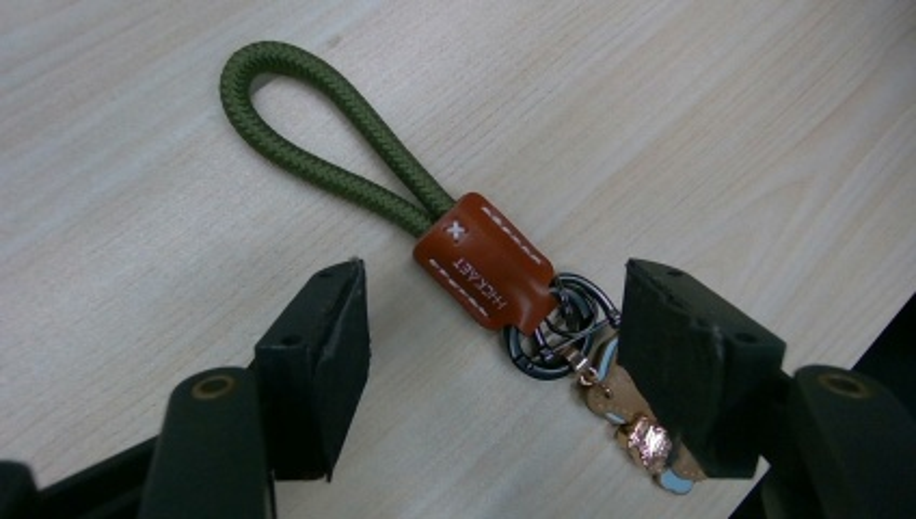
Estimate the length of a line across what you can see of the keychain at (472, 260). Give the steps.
Actual size ≈ 2.4 cm
Endpoints: (448, 290), (507, 218)
Apparent size = sqrt((507 - 448)^2 + (290 - 218)^2) = 93 px
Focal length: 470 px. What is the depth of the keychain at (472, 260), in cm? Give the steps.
Depth = focal length * actual size / apparent size = 470 * 2.4 / 93 = 12.1 cm
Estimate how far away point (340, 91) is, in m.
0.119
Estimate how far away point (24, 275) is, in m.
0.104
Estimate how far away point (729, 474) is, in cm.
7.2
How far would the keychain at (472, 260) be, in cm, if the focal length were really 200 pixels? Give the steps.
Depth = focal length * actual size / apparent size = 200 * 2.4 / 93 = 5.2 cm
